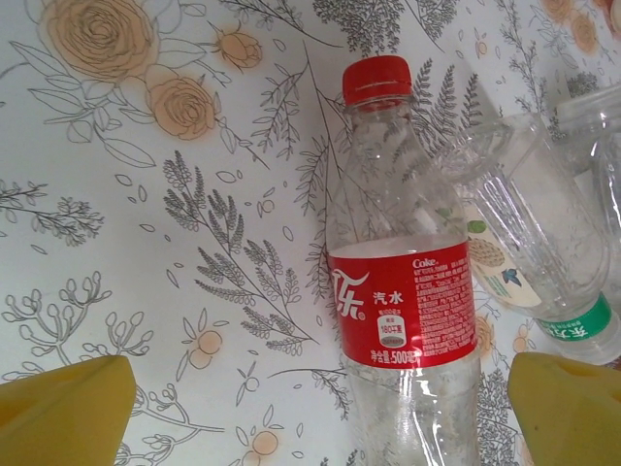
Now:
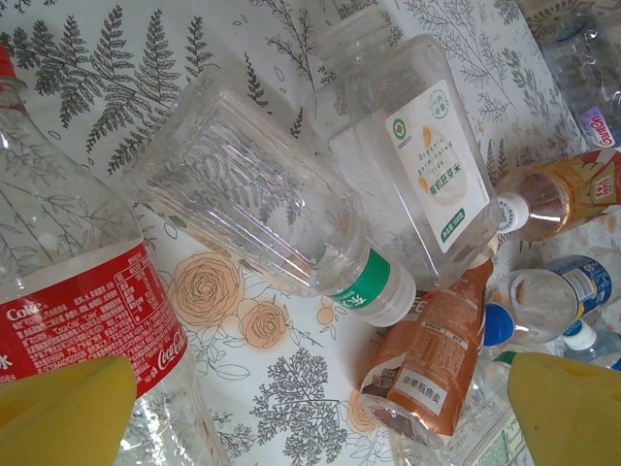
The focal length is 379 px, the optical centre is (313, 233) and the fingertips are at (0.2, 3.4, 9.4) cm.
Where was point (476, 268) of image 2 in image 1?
out of view
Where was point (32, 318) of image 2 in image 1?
[427, 269]
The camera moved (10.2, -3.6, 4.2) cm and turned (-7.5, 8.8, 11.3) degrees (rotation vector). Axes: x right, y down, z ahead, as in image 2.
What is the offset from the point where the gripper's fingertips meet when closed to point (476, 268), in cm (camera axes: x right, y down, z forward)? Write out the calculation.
Match in image 1: out of view, so can't triangulate
Depth ~ 27.4 cm
Right of the camera = (x - centre x) * depth / focal length = (476 - 313) * 27.4 / 379 = 11.8 cm
Down from the camera = (y - centre y) * depth / focal length = (268 - 233) * 27.4 / 379 = 2.5 cm
Offset = (right, down, depth) - fingertips = (11.8, 2.5, 27.4) - (0.2, 3.4, 9.4) = (11.6, -0.9, 18.0) cm
Between the fingers? no
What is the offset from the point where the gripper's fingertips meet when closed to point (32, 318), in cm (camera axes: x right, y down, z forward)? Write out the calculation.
Match in image 1: (427, 269)
Lens distortion: small
With the camera's turn undone = (427, 269) rotated by (7.5, -8.8, -11.3) degrees = (366, 202)
Disparity in x = 366 - 32 = 334 px
Pixels from centre = 366 - 313 = 53 px
Depth = (focal length * move right - pixels from centre * move ahead) / disparity = (379 * 10.2 - 53 * 4.2) / 334 = (3865.8 - 222.6) / 334 = 3643.2 / 334 = 10.9 cm
Right of the camera = (x - centre x) * depth / focal length = (32 - 313) * 10.9 / 379 = -8.1 cm
Down from the camera = (y - centre y) * depth / focal length = (318 - 233) * 10.9 / 379 = 2.4 cm
Offset = (right, down, depth) - fingertips = (-8.1, 2.4, 10.9) - (0.2, 3.4, 9.4) = (-8.3, -1.0, 1.5) cm
Between the fingers? no
